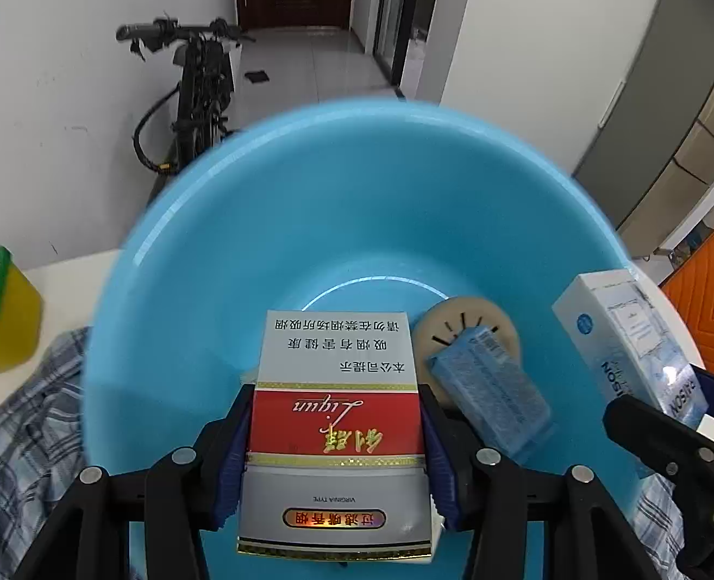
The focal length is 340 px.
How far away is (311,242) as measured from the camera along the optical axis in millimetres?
205

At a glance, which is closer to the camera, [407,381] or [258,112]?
[407,381]

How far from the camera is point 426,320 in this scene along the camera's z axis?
227 millimetres

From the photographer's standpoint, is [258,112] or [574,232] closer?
[574,232]

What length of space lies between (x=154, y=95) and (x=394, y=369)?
1699 millimetres

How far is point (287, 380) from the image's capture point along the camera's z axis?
0.351 feet

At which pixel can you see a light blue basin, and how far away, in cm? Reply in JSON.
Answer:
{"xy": [390, 199], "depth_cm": 20.4}

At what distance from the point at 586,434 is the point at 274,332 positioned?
0.212 meters

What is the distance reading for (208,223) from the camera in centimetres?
13.6

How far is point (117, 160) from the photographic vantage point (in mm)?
926

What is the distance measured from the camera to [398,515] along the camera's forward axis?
0.080m

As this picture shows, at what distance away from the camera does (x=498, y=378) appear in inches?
7.12

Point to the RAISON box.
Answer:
(635,340)

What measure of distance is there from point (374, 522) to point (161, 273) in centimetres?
12.0

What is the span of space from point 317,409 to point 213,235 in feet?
0.303

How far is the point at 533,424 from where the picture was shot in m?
0.167

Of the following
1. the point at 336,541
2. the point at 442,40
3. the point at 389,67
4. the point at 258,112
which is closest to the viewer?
the point at 336,541

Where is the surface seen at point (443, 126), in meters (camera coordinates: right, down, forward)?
(0.050, -0.092, 0.168)

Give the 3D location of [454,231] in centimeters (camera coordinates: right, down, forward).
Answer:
(6.8, -4.1, 22.4)
